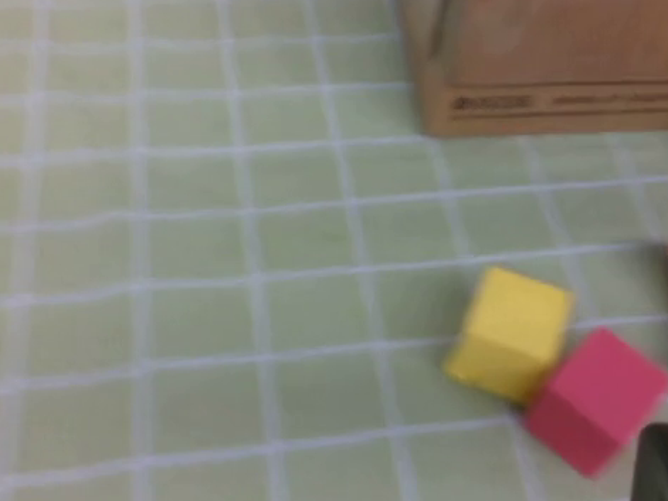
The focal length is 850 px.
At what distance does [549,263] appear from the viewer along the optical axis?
410 millimetres

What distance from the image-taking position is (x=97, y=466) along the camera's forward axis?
1.085 feet

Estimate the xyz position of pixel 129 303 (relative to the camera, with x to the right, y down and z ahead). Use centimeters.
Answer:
(-8.9, 2.3, 37.8)

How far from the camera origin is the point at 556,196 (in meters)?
0.438

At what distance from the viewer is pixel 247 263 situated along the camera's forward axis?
397mm

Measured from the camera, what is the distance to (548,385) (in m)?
0.330

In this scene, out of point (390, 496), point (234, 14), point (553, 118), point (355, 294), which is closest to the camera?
point (390, 496)

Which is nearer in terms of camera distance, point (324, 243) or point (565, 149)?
point (324, 243)

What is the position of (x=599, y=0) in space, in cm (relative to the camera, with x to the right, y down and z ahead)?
(11.9, -11.3, 38.6)

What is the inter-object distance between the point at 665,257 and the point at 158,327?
0.803 ft

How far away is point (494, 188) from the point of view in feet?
1.439

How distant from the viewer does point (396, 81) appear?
0.485 meters

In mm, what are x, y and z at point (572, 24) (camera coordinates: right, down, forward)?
(110, -104, 397)

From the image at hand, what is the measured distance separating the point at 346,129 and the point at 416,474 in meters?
0.197

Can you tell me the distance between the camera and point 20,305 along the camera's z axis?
37.4cm

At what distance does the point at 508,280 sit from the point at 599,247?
0.086 meters

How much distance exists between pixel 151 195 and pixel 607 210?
0.229 metres

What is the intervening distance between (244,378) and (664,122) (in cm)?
27.1

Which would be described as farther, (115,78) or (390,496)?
(115,78)

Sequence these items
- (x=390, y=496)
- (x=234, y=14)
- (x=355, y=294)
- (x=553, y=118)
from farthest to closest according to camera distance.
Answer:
(x=234, y=14), (x=553, y=118), (x=355, y=294), (x=390, y=496)

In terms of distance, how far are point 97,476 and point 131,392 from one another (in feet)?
0.121

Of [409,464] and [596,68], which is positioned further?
[596,68]

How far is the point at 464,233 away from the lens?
418mm
